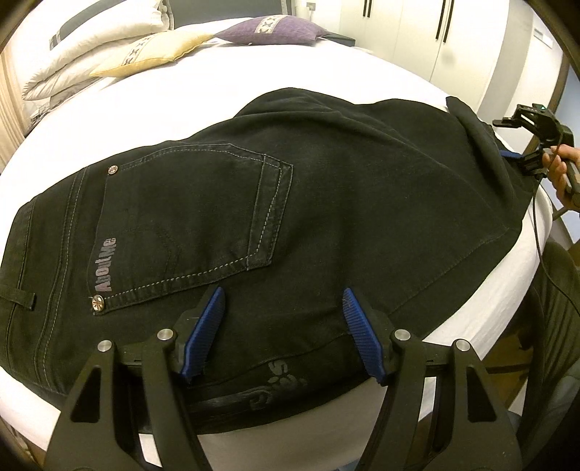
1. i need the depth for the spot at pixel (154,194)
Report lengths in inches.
5.7 inches, roughly.
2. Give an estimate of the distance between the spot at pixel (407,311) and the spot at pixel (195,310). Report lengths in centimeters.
I get 12.4 centimeters.
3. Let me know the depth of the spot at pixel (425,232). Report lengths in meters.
It's roughly 0.152 meters from the lens.
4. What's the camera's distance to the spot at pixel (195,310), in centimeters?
It's roughly 9.2 centimeters from the lens.
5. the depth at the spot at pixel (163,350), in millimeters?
That's 63 millimeters.
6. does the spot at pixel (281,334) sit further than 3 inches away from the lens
Yep
